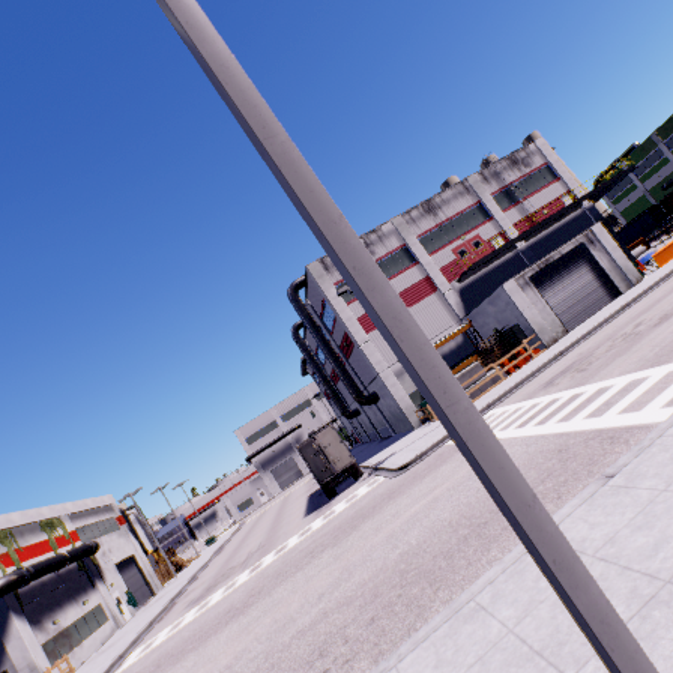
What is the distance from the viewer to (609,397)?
39.2 feet

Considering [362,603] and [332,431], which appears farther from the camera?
[332,431]

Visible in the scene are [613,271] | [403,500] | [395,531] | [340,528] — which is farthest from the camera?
[613,271]

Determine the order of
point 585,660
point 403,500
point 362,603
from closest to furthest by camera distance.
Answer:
point 585,660
point 362,603
point 403,500

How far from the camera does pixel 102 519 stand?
159 feet

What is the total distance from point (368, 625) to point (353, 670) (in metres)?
1.24

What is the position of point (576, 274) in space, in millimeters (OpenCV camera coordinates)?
(16077, -4171, 30559)

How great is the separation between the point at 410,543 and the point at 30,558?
33.8 m

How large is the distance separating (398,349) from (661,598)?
3748 millimetres

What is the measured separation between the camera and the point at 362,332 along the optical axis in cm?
3643

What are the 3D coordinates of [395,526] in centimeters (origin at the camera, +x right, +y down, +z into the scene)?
(180, 553, 1399)

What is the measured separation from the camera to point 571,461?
9507 millimetres

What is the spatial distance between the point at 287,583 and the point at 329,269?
25271mm

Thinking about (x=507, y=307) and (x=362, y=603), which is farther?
(x=507, y=307)

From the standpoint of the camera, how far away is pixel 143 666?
1938cm

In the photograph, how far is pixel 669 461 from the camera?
628cm

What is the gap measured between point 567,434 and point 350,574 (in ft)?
21.4

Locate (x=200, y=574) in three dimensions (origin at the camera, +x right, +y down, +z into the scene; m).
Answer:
(-10.77, 19.32, 40.68)

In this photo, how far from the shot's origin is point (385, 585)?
10.1 m

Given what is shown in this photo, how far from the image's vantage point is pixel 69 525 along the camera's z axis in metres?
41.8

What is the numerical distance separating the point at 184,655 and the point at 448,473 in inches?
412

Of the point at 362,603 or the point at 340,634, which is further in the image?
the point at 362,603

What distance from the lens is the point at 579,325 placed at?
29.7 m
